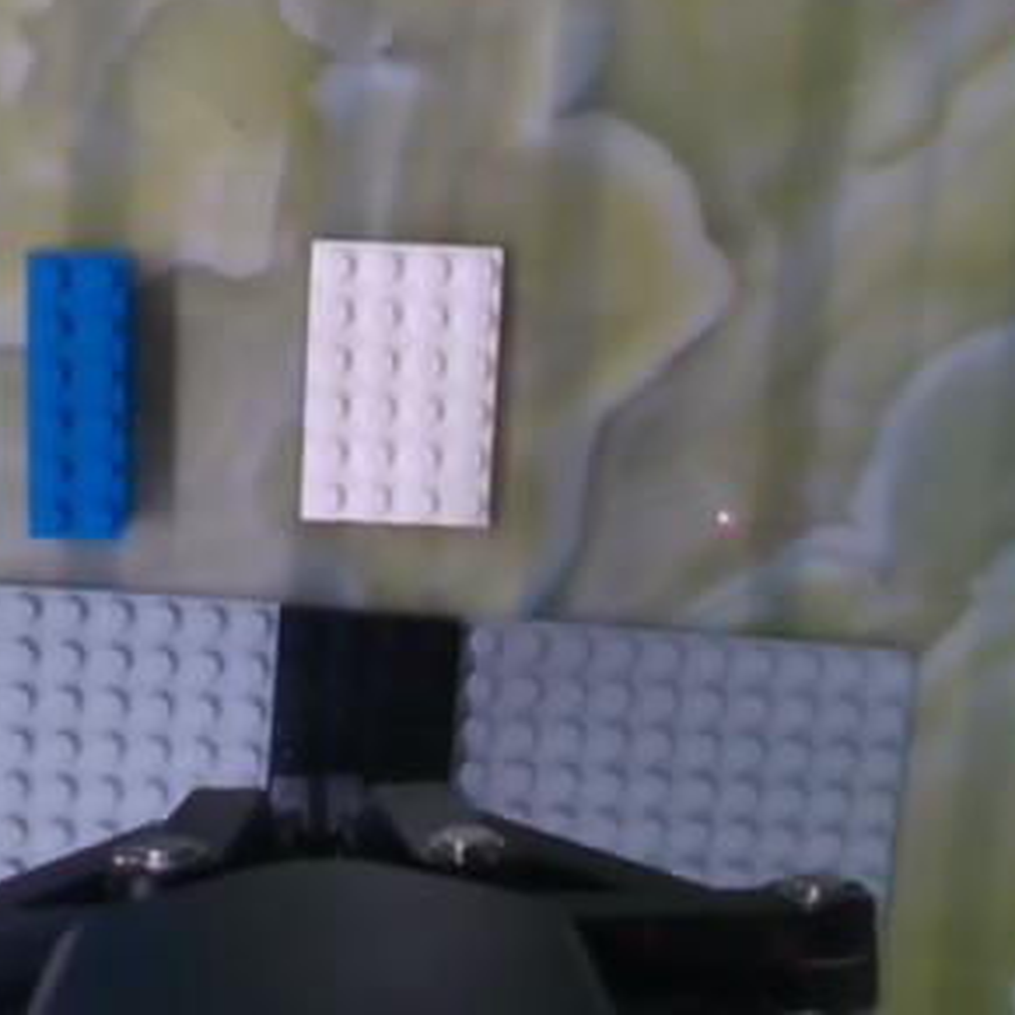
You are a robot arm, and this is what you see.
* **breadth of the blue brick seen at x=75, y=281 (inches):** 0.7
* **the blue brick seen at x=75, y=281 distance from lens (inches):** 10.1
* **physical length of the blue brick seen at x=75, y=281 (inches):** 1.9
